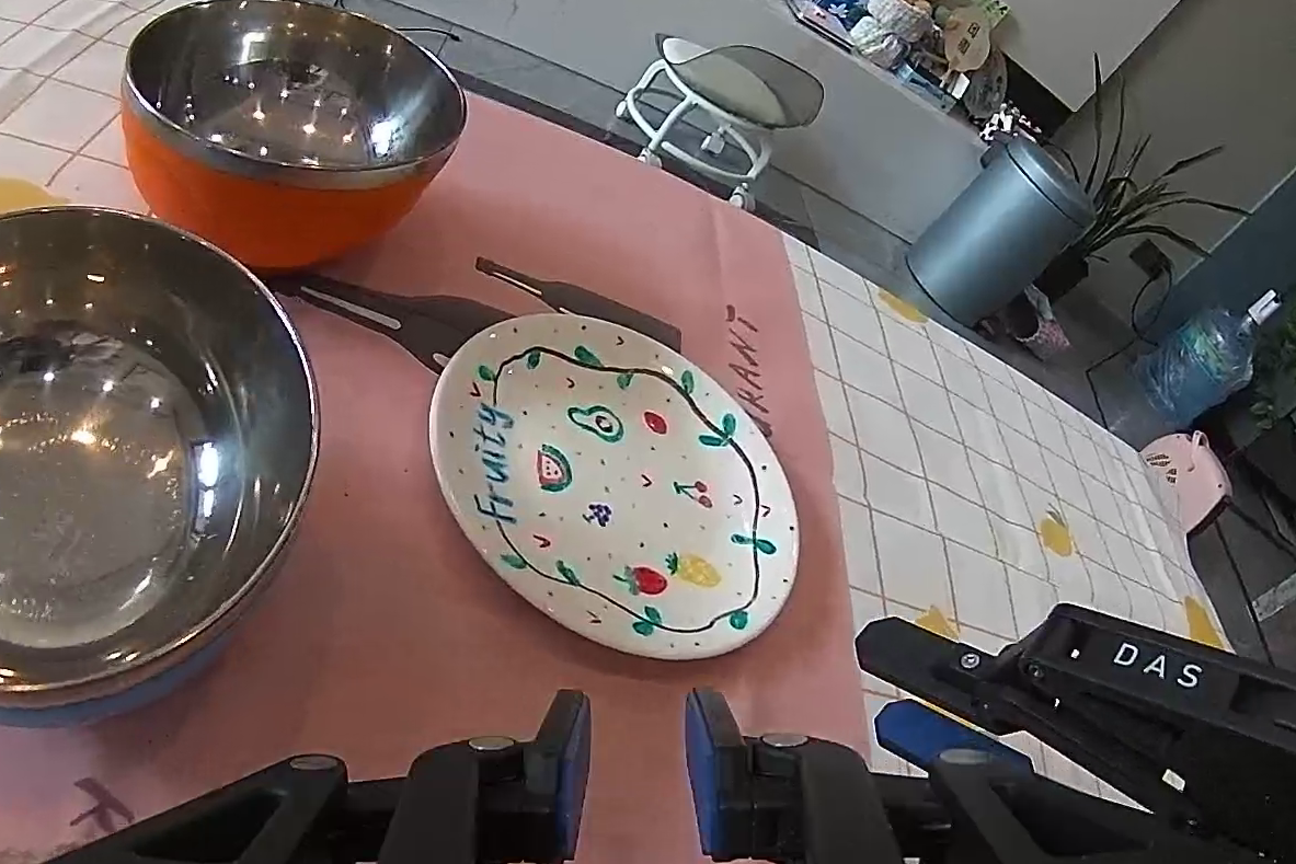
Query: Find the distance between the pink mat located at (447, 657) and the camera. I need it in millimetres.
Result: 236 millimetres
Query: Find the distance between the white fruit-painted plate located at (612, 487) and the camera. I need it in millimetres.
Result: 296 millimetres
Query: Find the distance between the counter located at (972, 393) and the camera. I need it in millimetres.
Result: 525 millimetres
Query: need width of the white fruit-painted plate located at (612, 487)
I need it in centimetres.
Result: 15.1 centimetres
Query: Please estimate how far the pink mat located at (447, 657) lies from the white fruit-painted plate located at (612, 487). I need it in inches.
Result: 3.6 inches
